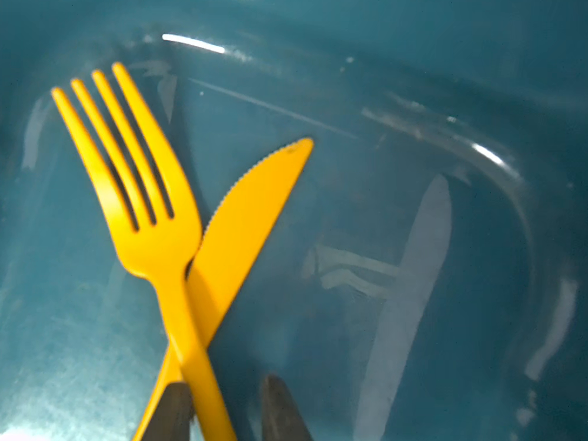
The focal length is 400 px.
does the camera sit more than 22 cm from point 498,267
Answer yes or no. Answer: No.
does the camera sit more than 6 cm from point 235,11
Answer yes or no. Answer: Yes.
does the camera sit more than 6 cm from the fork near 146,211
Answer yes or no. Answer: Yes.
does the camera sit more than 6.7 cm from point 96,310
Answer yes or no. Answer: Yes.
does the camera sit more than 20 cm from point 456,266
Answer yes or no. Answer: No.
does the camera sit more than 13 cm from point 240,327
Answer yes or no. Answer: No.
